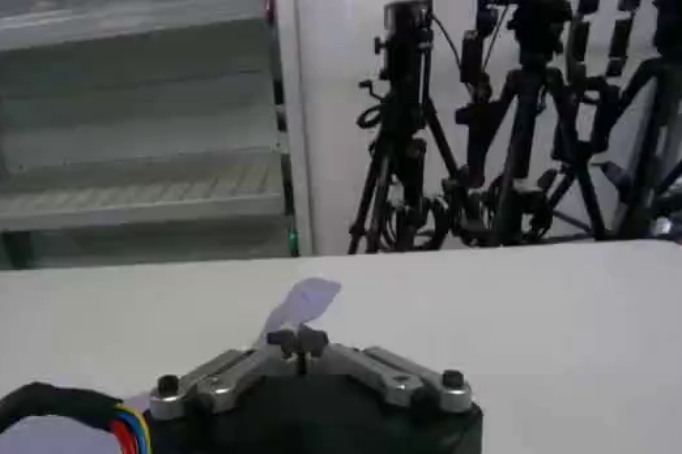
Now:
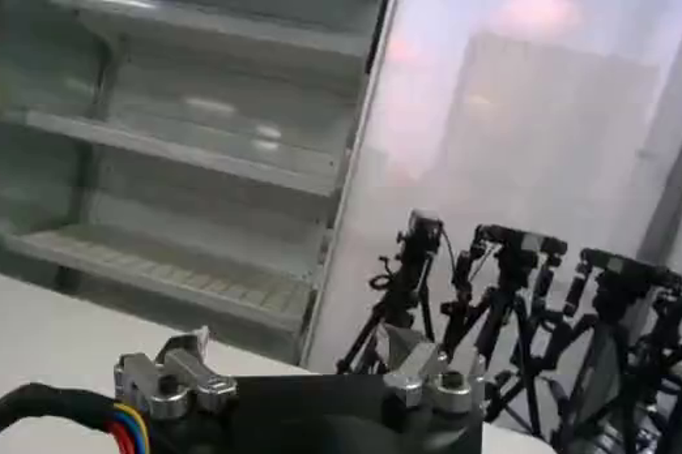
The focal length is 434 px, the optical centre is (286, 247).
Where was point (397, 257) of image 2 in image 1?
[382, 75]
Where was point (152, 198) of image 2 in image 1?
[66, 117]
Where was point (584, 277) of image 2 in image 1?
[629, 16]
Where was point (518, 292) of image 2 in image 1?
[548, 65]
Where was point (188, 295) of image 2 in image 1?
[141, 214]
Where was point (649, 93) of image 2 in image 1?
out of view
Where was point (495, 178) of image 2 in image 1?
out of view
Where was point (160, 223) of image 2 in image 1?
[89, 144]
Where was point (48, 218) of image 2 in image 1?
out of view
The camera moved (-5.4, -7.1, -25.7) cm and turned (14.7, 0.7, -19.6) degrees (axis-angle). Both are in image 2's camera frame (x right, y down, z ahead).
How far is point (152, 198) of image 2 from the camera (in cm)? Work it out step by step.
Match in image 1: (66, 117)
Lens distortion: small
With the camera's turn undone = (66, 117) rotated by (-14.7, -0.7, 19.6) degrees = (108, 167)
Parallax in x = 108 - 152 = -44 px
Pixels from centre = 108 - 286 = -178 px
Depth = (focal length * move right - pixels from centre * move ahead) / parallax = (434 * (-5.4) - (-178) * (-25.7)) / (-44) = (-2343.6 - 4574.6) / (-44) = -6918.2 / (-44) = 157.2 cm
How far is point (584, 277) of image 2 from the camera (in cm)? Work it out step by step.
Match in image 1: (629, 16)
Lens distortion: small
With the camera's turn undone = (629, 16) rotated by (-14.7, -0.7, 19.6) degrees = (635, 257)
Parallax in x = 635 - 584 = 51 px
Pixels from centre = 635 - 286 = 349 px
Depth = (focal length * move right - pixels from centre * move ahead) / parallax = (434 * (-5.4) - 349 * (-25.7)) / 51 = (-2343.6 - (-8969.3)) / 51 = 6625.7 / 51 = 129.9 cm
